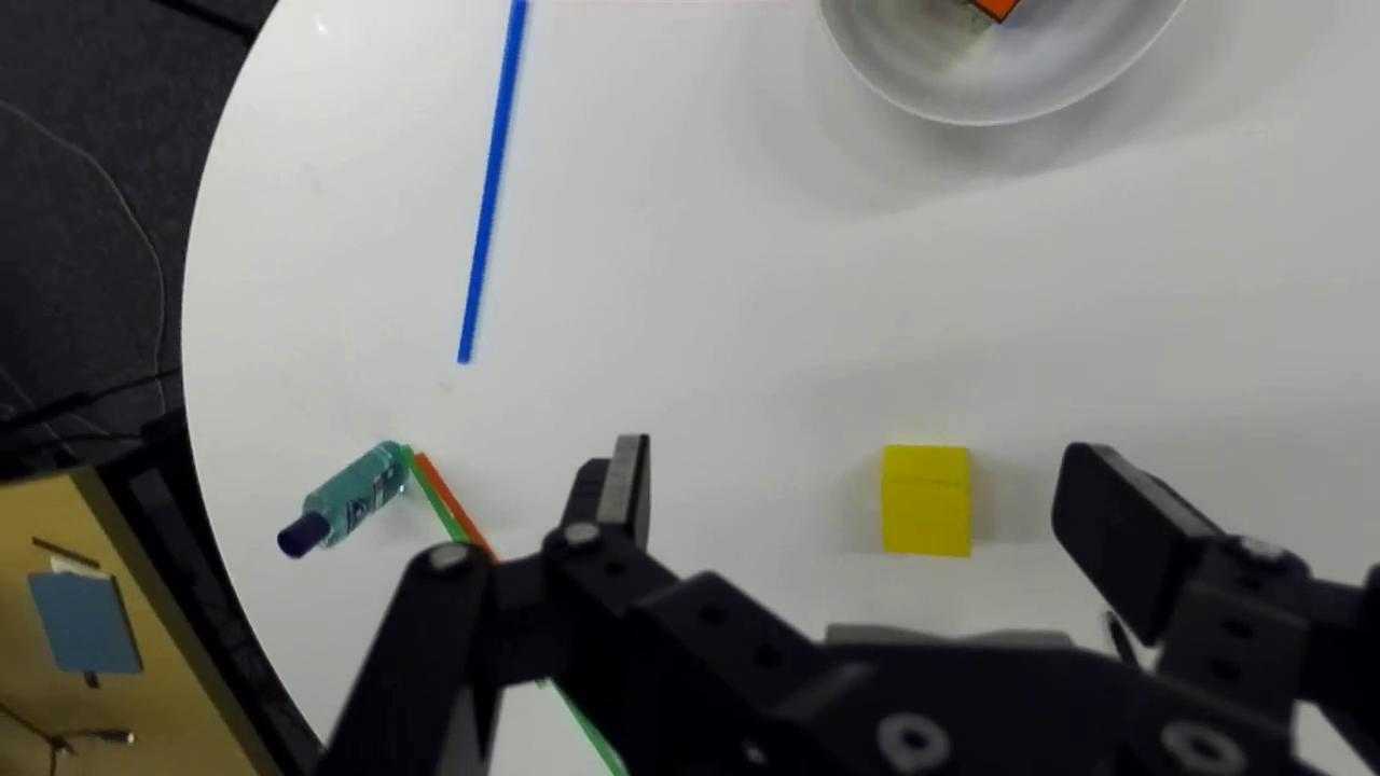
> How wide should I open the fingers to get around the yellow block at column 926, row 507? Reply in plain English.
The yellow block at column 926, row 507 is roughly 5.0 cm across.
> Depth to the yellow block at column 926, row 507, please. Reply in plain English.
Along the camera's viewing axis, the yellow block at column 926, row 507 is 43.4 cm out.
